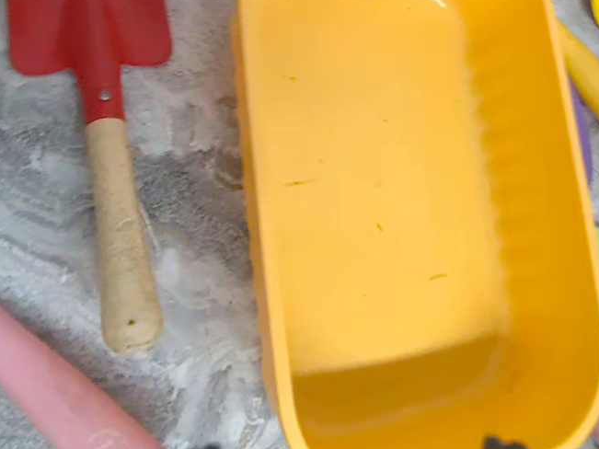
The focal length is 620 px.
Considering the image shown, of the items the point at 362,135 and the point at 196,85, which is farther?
the point at 362,135

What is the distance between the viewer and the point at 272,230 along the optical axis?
0.24 m

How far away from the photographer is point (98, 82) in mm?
270

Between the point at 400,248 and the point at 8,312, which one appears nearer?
the point at 8,312

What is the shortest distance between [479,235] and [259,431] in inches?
5.72

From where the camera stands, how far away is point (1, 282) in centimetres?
27.0

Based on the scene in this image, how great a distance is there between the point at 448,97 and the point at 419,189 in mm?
54

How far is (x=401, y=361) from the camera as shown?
1.051ft

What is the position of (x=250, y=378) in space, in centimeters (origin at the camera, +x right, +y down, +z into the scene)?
(-2.1, 6.3, 30.0)

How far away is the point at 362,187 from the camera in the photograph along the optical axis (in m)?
0.32

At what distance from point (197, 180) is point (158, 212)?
22 millimetres

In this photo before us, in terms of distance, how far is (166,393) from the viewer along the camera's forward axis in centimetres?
28.8

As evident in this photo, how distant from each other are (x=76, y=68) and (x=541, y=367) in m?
0.26

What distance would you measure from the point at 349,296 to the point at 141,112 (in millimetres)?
129

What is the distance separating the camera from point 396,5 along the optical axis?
0.33m

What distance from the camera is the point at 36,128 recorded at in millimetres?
276

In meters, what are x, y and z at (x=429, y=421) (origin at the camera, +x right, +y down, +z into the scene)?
(0.064, 0.087, 0.314)

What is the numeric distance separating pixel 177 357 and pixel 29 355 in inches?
2.42

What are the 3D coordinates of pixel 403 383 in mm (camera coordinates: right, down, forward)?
(53, 71, 320)

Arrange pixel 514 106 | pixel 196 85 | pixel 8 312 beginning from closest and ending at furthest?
1. pixel 8 312
2. pixel 196 85
3. pixel 514 106

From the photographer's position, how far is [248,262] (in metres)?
0.30

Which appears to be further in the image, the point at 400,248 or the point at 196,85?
the point at 400,248

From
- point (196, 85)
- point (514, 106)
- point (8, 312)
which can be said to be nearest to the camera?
point (8, 312)
